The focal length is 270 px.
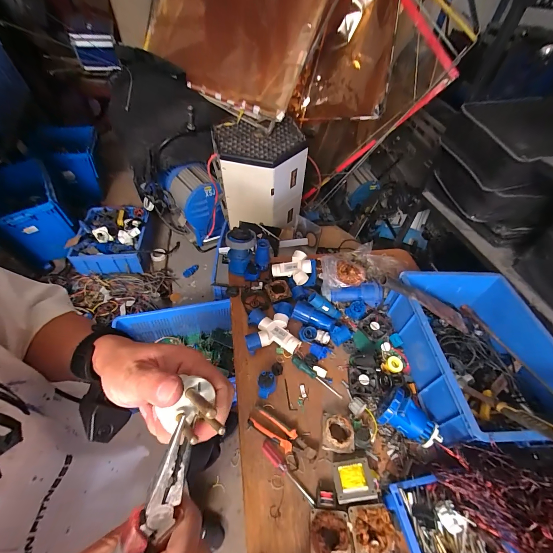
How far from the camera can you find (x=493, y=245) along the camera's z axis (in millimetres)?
1005

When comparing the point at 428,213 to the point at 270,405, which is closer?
the point at 270,405

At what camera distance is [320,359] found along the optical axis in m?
0.850

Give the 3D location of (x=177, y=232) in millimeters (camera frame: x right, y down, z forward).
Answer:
(-792, -353, 2185)

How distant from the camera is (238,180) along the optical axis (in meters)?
1.387

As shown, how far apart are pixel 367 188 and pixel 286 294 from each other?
1.610 m

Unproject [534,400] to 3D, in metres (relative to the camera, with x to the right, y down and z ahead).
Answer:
(0.788, 0.378, 0.829)

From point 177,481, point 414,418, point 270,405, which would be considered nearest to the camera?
point 177,481

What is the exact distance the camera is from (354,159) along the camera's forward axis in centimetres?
169.4

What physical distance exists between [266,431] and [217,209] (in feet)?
4.959

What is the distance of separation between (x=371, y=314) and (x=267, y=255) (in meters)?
0.435

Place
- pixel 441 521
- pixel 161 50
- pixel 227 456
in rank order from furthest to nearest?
pixel 161 50 → pixel 227 456 → pixel 441 521

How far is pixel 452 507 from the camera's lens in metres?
0.560

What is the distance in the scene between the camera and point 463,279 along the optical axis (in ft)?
2.986

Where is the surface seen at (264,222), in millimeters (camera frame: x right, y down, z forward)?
(-72, -323, 1630)

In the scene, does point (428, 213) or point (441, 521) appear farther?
point (428, 213)

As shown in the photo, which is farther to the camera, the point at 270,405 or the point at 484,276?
the point at 484,276

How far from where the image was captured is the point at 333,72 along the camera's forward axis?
1.528m

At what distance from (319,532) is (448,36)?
8.640 feet

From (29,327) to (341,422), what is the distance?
68.0 cm

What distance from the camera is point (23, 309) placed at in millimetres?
307

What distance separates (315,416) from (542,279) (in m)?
0.832

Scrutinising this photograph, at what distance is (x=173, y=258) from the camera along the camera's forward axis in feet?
6.615
